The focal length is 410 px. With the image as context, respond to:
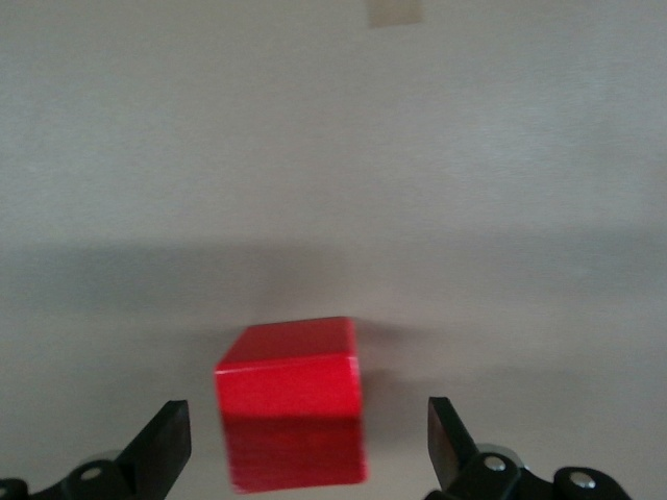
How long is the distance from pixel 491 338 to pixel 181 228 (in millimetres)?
148

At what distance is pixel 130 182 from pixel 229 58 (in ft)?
0.23

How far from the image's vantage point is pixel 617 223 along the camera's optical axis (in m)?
0.18

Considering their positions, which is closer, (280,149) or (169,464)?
(169,464)

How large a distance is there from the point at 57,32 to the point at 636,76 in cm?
24.6

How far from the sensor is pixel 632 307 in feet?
0.60

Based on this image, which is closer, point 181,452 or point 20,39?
point 181,452

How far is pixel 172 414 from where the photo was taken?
0.456 feet

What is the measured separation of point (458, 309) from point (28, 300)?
19.5 cm

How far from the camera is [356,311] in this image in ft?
0.60

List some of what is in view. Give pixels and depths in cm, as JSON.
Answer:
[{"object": "red block", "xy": [293, 402], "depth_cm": 14.2}]

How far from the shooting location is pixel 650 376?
18.5 centimetres

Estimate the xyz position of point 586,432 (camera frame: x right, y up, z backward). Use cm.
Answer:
(11.7, -8.4, -18.8)

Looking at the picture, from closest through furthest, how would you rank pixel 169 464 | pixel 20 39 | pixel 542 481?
pixel 542 481, pixel 169 464, pixel 20 39

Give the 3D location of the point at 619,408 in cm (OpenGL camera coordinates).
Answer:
(13.2, -7.2, -18.7)

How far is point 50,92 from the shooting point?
0.17 m

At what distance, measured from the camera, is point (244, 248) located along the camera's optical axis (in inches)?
7.08

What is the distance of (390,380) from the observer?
7.34 inches
